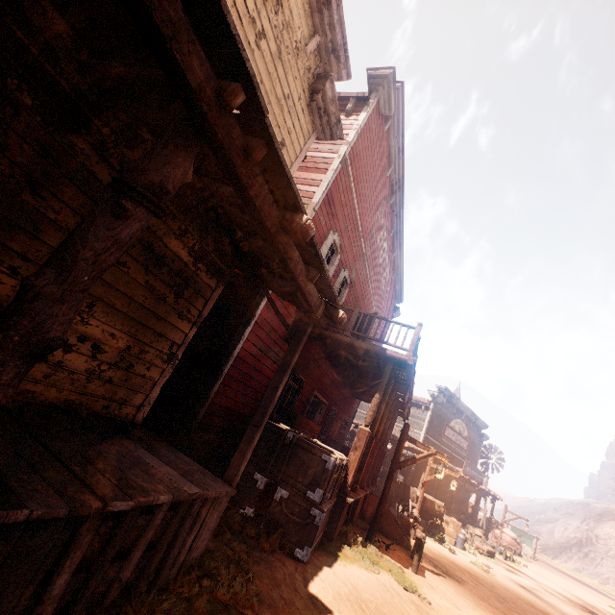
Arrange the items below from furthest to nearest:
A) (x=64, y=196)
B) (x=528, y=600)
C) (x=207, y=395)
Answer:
(x=528, y=600)
(x=207, y=395)
(x=64, y=196)

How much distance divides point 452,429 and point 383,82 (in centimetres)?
2424

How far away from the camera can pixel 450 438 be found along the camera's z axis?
79.6 ft

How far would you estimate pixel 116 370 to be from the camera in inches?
163

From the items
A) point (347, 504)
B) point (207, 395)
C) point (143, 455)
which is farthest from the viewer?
point (347, 504)

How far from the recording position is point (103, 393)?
406cm

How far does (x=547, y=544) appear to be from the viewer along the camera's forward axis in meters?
58.5

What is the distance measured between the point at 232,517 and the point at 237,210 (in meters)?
5.27

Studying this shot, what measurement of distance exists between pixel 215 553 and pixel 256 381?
391 centimetres

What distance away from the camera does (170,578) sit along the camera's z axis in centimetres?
323

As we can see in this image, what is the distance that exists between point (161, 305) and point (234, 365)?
264 cm

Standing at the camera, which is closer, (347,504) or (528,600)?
(347,504)

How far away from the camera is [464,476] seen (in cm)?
2128

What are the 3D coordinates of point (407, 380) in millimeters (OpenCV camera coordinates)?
(3166, 2287, 9695)

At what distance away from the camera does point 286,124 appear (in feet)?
19.1

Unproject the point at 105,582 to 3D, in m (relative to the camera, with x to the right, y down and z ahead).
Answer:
(-1.65, 2.25, 2.51)

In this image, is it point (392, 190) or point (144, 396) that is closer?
point (144, 396)

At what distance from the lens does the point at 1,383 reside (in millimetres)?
1552

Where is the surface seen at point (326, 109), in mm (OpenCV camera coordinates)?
(396, -4195, 6500)

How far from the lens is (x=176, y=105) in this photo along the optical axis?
2672 millimetres

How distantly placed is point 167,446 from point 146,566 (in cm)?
152

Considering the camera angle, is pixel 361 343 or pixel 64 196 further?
pixel 361 343

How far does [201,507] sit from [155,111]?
4.13m
